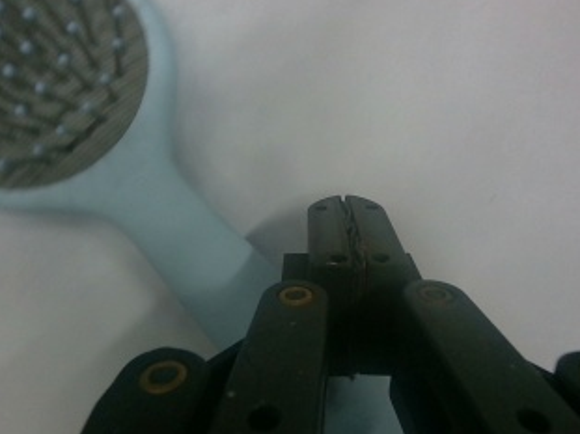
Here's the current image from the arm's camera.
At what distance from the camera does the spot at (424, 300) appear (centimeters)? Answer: 7 cm
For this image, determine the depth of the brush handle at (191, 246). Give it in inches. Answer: 4 in
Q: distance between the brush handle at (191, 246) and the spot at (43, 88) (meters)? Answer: 0.05 m
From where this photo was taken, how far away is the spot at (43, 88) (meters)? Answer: 0.09 m
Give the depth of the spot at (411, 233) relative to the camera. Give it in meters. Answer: 0.12 m
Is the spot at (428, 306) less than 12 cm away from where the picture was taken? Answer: Yes
